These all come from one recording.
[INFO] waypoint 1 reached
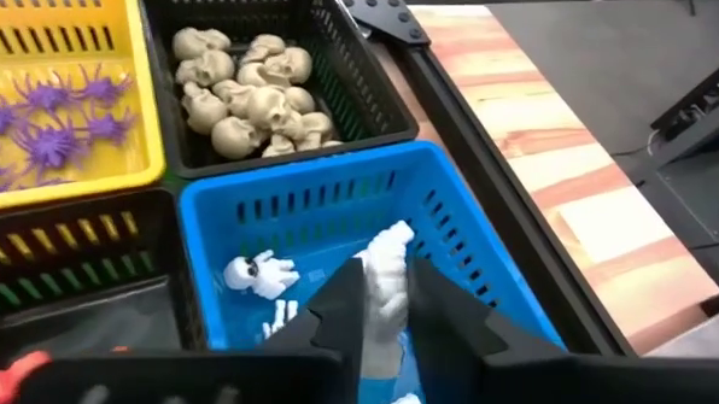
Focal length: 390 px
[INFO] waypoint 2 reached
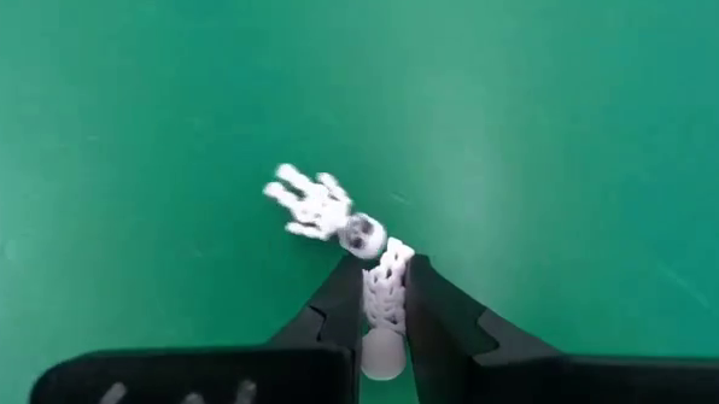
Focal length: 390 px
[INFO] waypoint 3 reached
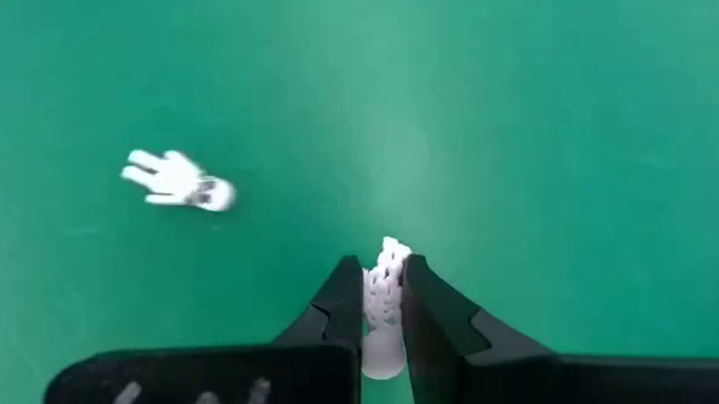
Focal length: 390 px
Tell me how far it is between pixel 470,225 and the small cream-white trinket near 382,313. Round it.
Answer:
A straight line from pixel 470,225 to the small cream-white trinket near 382,313 would be 0.06 m long.
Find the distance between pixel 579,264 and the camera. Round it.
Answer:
In this image, the depth of pixel 579,264 is roughly 0.15 m.
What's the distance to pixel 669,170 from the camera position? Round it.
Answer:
Measured from the camera, pixel 669,170 is 0.16 m away.
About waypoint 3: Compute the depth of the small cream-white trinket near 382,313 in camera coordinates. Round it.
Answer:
From where the picture was taken, the small cream-white trinket near 382,313 is about 0.10 m away.
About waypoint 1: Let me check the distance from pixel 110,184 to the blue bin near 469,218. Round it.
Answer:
A string stretched from pixel 110,184 to the blue bin near 469,218 would measure 0.13 m.
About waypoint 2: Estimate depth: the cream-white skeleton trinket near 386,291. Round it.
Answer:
The estimated depth of the cream-white skeleton trinket near 386,291 from the camera is 0.10 m.
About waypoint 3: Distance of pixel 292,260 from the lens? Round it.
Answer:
The distance from the camera to pixel 292,260 comes out to 0.13 m.
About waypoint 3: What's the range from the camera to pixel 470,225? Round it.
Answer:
In camera coordinates, pixel 470,225 has a depth of 0.14 m.
